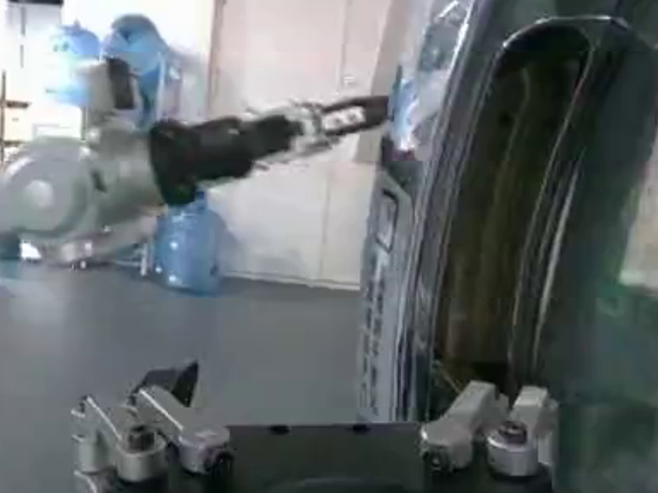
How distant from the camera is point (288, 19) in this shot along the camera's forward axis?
3078 millimetres

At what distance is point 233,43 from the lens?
305.1 cm

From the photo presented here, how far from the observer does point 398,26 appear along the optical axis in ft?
4.16

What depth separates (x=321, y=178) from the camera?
3231mm

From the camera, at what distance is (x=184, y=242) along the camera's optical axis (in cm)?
252.3

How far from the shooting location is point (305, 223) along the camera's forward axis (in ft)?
10.62

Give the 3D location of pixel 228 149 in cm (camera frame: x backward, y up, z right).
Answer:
(-42.5, 7.3, -7.7)

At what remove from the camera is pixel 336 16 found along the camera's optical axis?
3106mm

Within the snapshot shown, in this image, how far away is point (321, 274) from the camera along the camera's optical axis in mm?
3254

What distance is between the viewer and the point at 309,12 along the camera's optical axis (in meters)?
3.09
